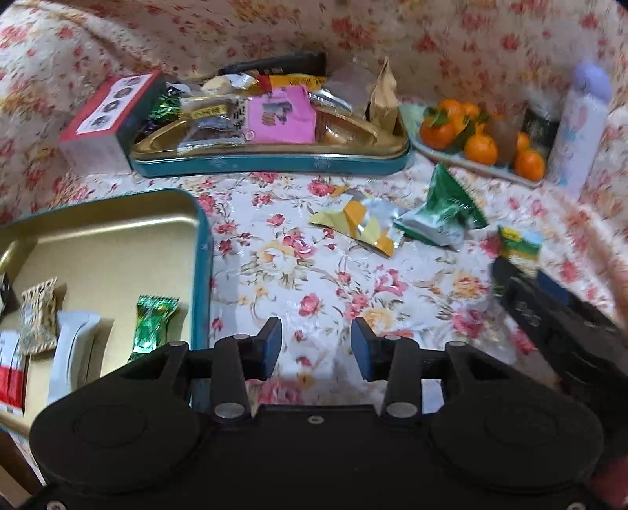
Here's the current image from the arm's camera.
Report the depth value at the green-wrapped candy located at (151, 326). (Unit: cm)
16.7 centimeters.
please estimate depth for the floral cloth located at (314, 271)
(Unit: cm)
21.5 centimeters.
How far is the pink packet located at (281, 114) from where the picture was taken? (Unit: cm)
26.2 centimeters.
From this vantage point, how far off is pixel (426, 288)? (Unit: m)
0.210 meters.
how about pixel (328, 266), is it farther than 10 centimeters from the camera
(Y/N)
Y.
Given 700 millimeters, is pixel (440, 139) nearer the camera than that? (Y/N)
Y.
